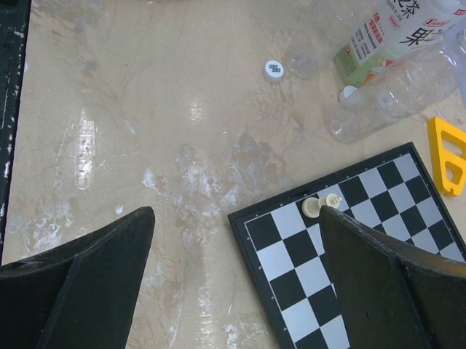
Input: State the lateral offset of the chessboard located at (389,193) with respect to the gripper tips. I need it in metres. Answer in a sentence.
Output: Relative to the jaws, the side-to-side position of the chessboard located at (389,193) is 0.213 metres to the right.
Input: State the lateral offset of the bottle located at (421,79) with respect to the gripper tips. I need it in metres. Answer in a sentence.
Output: Relative to the jaws, the side-to-side position of the bottle located at (421,79) is 0.186 metres to the right.
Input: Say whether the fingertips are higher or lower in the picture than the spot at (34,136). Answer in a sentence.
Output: The fingertips are lower in the picture.
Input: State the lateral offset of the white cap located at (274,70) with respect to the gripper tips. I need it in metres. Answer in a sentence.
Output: Relative to the jaws, the side-to-side position of the white cap located at (274,70) is 0.052 metres to the right.
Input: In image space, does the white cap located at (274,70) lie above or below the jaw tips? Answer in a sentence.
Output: In the camera image, the white cap located at (274,70) is above the jaw tips.
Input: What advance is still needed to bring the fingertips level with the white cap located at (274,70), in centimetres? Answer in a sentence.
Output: Ignoring sideways offset, the white cap located at (274,70) is ahead of the fingertips along the gripper's axis by 30.4 centimetres.
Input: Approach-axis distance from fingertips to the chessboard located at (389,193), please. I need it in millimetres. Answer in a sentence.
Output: In the gripper's forward direction, the gap from the tips to the chessboard located at (389,193) measures 160 millimetres.
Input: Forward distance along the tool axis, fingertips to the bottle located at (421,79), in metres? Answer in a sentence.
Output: The forward offset of the bottle located at (421,79) from the gripper's fingertips along the tool axis is 0.179 metres.
